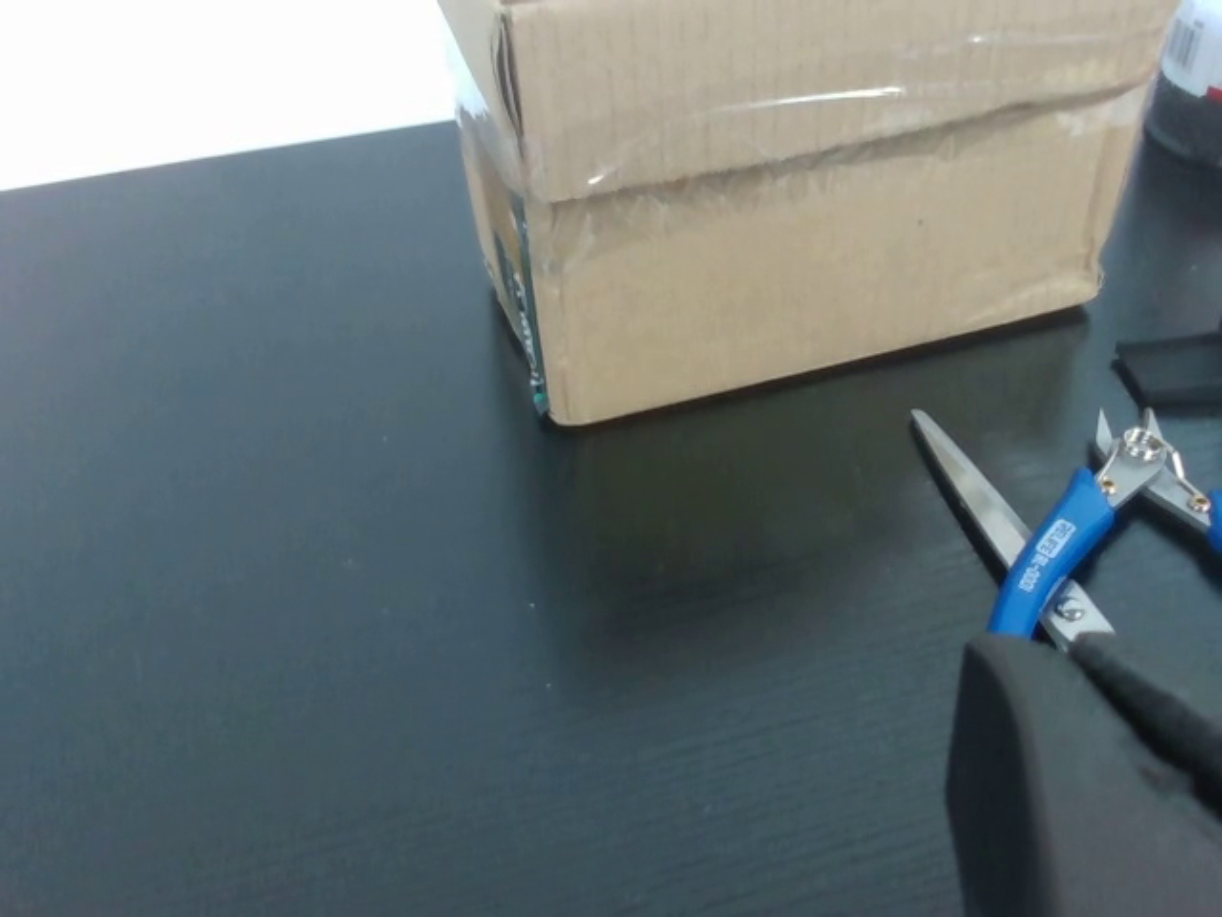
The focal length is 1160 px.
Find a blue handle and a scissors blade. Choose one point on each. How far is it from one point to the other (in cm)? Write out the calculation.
Blue handle: at (1072, 533), depth ≈ 30.0 cm
Scissors blade: at (995, 516), depth ≈ 31.8 cm
Gap in the image plane ≈ 1.4 cm
Depth gap = 31.8 - 30.0 = 1.8 cm
Distance = sqrt(gap in the image plane^2 + depth gap^2) = sqrt(1.4^2 + 1.8^2) = 2.3 cm
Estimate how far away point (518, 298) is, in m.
0.371
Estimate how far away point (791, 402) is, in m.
0.369
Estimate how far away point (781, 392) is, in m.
0.373
